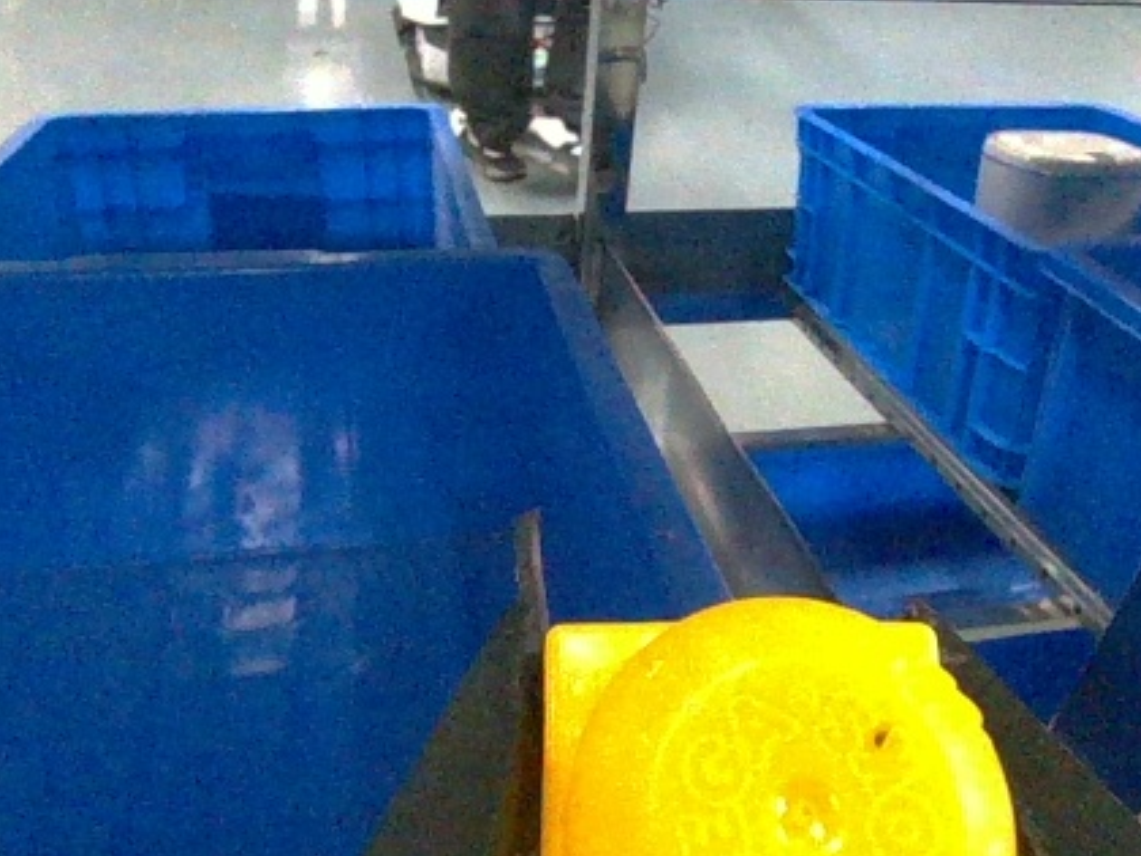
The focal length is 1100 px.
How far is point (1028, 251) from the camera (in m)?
0.626
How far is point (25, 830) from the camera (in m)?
0.442
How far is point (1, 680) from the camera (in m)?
0.510
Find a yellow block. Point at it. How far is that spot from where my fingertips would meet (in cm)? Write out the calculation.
Where the fingertips would meet: pixel (709, 653), depth ~ 10.0 cm
Yellow block: pixel (770, 830), depth ~ 6.4 cm
Ahead = object depth - fingertip depth = 6.4 - 10.0 = -3.6 cm
Right of the fingertips ~ 0.0 cm
Down from the fingertips ~ 0.2 cm
Distance = sqrt(ahead**2 + right**2 + down**2) = sqrt((-3.6)**2 + 0.0**2 + 0.2**2) = 3.6 cm
